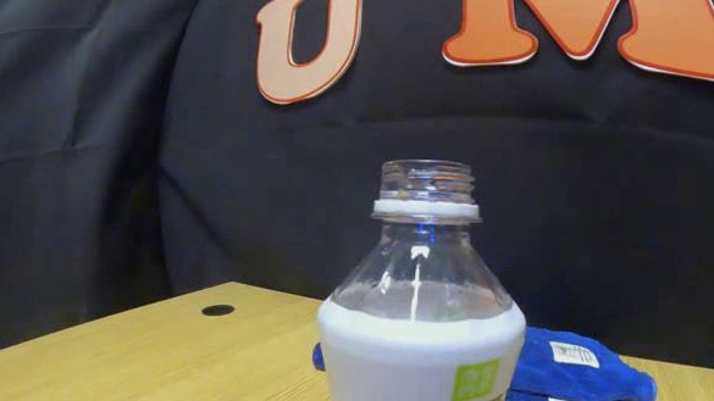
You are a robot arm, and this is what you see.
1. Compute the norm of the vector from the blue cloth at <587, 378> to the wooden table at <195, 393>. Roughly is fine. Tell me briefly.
They're about 36 cm apart.
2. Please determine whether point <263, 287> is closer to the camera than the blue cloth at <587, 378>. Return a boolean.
False
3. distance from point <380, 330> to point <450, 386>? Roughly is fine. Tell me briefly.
The distance is about 2 cm.
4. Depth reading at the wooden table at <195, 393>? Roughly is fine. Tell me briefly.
It's about 29 cm away.
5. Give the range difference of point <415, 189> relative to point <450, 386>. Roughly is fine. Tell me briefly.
The gap is 2 cm.
